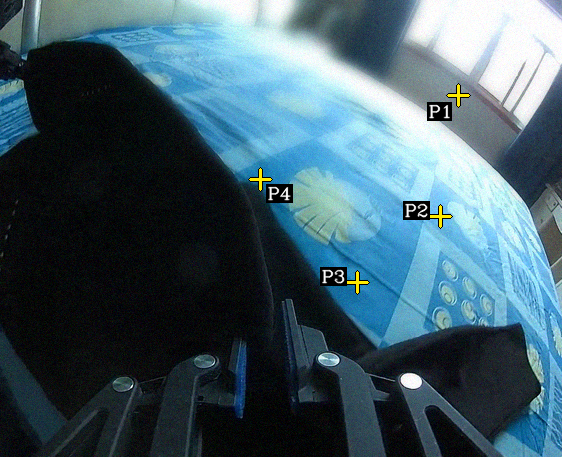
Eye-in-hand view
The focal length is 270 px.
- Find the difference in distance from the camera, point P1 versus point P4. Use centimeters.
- about 182.5 cm
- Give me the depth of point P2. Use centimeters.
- about 42.8 cm
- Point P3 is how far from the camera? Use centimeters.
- about 25.8 cm
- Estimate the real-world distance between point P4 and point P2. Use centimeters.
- about 33.9 cm
